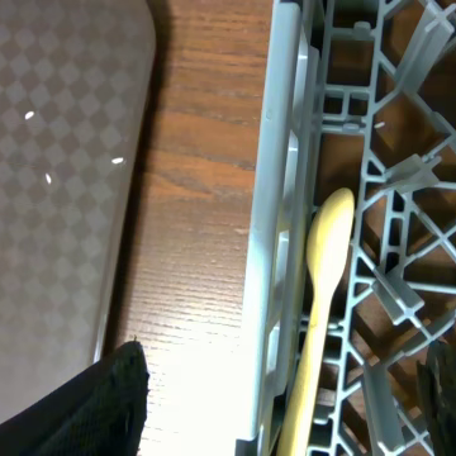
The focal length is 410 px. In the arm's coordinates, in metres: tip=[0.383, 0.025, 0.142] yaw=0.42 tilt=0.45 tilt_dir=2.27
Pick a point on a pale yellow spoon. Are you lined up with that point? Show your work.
Pale yellow spoon: pixel (328, 236)
Spot straight below the gripper: (310, 292)
Error right in the image ≈ 0.010 m
Error up in the image ≈ 0.030 m
Image right, in the arm's axes = (cos(yaw), sin(yaw)) = (cos(0.42), sin(0.42)) = (0.913, 0.408)
Image up, in the arm's axes = (-sin(yaw), cos(yaw)) = (-0.408, 0.913)
Move = error right × image right + error up × image up = 0.010 × (0.913, 0.408) + 0.030 × (-0.408, 0.913) = (-0.003, 0.031) m
Target = tip + move = (0.383, 0.025) + (-0.003, 0.031) = (0.380, 0.056) m
Distance to move = √((-0.003)² + 0.031²) = 0.031 m
Lined up (within 0.02 m)? 0.031 ≥ 0.02, so no
